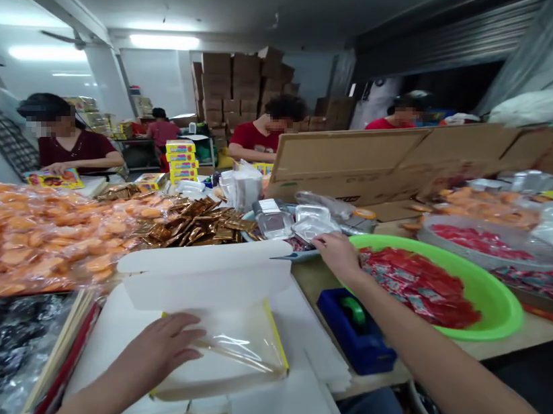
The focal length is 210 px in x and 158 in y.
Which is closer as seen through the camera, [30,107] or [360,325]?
[360,325]

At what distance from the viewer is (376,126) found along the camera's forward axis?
1.690 meters

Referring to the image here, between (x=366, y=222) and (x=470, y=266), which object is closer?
(x=470, y=266)

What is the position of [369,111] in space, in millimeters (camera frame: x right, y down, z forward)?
(2791, -3950, 7037)

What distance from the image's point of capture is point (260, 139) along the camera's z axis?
128.2 centimetres

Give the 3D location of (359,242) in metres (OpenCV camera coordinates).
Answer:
(0.214, 0.125, 0.615)

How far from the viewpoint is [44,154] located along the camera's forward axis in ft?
3.282

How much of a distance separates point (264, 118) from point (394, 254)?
116.0 centimetres

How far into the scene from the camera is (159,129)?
2.473 m

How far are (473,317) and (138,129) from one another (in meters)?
4.235

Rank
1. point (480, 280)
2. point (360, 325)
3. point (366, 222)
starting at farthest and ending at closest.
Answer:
1. point (366, 222)
2. point (480, 280)
3. point (360, 325)

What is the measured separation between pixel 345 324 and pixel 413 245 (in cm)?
33.7

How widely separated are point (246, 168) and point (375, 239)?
486 millimetres

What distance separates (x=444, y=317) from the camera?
476 mm

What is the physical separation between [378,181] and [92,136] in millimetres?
1489

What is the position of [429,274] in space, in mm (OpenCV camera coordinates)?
(348, 207, 565)

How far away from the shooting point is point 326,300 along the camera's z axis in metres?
0.452

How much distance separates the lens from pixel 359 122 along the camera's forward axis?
832.5 centimetres

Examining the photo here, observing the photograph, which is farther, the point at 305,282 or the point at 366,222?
the point at 366,222

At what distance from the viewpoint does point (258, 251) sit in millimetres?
331

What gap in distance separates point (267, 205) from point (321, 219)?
173 millimetres

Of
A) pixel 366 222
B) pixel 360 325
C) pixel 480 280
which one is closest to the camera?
pixel 360 325

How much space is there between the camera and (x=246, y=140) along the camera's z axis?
125.5 centimetres
